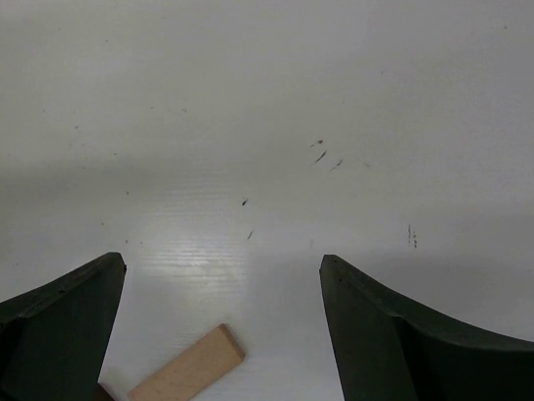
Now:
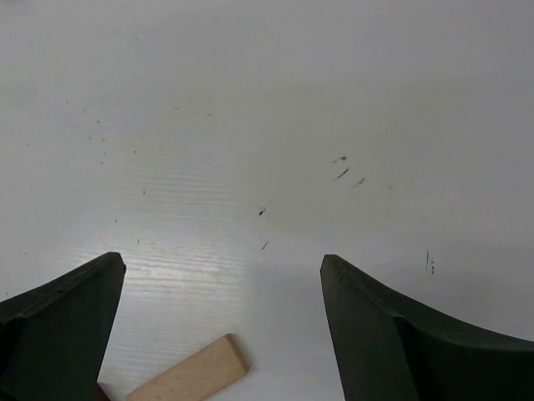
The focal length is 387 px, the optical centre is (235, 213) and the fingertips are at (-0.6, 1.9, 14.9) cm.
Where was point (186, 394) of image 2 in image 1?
[185, 386]
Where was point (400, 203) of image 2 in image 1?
[380, 181]
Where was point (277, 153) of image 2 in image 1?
[256, 143]
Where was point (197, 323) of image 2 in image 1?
[191, 316]
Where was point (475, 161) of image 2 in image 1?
[451, 134]
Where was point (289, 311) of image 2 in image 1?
[279, 296]
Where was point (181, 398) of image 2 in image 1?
[181, 390]
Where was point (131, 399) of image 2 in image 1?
[133, 396]
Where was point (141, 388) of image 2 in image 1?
[142, 384]
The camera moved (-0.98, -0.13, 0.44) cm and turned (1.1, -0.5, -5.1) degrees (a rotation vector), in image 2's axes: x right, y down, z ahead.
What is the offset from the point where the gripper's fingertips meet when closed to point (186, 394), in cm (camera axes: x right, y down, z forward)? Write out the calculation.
Match in image 1: (185, 386)
Lens distortion: small, but there's too little parallax to triangulate reliably
Depth: about 27.5 cm
Right of the camera = (x - centre x) * depth / focal length = (186 - 235) * 27.5 / 387 = -3.5 cm
Down from the camera = (y - centre y) * depth / focal length = (394 - 213) * 27.5 / 387 = 12.9 cm
From the fingertips = (right, down, depth) - fingertips = (-3.5, 12.9, 27.5) - (-0.6, 1.9, 14.9) = (-2.9, 11.0, 12.6) cm
If I closed now, would that point be between the fingertips? no
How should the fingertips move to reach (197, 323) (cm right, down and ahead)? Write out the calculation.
Match in image 1: (191, 316)
Lens distortion: small
Without the rotation = (191, 316) rotated by (-1.1, 0.5, 5.1) degrees = (185, 320)
Shift in x = 185 - 197 = -12 px
Pixels from centre = 185 - 235 = -50 px
Depth = (focal length * move right - pixels from centre * move ahead) / shift = (387 * (-0.98) - (-50) * 0.44) / (-12) = (-379.26 - (-22)) / (-12) = -357.26 / (-12) = 29.8 cm
Right of the camera = (x - centre x) * depth / focal length = (197 - 235) * 29.8 / 387 = -2.9 cm
Down from the camera = (y - centre y) * depth / focal length = (323 - 213) * 29.8 / 387 = 8.5 cm
From the fingertips = (right, down, depth) - fingertips = (-2.9, 8.5, 29.8) - (-0.6, 1.9, 14.9) = (-2.3, 6.6, 14.9) cm
If I closed now, would that point be between the fingertips? no
